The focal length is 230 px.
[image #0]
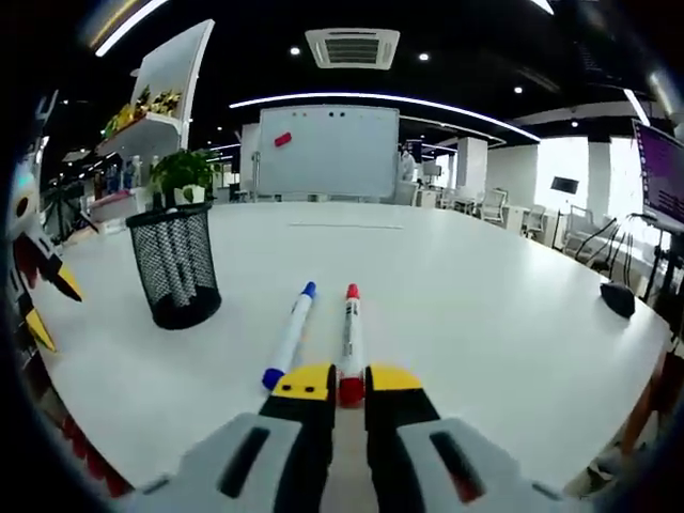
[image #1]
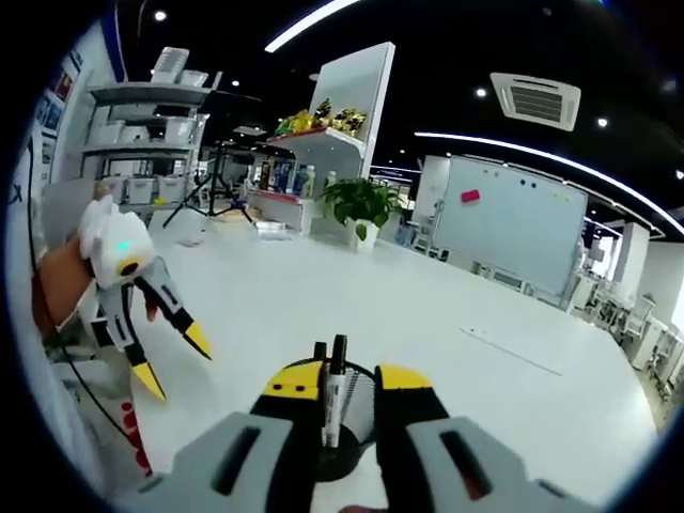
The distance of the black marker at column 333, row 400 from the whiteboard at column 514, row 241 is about 125 centimetres.
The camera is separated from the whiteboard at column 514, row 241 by 100 centimetres.
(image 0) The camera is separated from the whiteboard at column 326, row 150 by 126 centimetres.
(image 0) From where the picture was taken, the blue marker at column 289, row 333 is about 14 centimetres away.
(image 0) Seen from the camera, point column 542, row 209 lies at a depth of 322 centimetres.
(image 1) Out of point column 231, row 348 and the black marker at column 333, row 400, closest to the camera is the black marker at column 333, row 400.
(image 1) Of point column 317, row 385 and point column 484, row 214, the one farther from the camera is point column 484, row 214.
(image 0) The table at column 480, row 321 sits 18 centimetres from the camera.
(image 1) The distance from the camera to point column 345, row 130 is 107 centimetres.
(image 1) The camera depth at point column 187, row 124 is 135 centimetres.
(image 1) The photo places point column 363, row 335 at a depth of 37 centimetres.
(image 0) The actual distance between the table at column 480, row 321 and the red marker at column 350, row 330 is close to 12 centimetres.
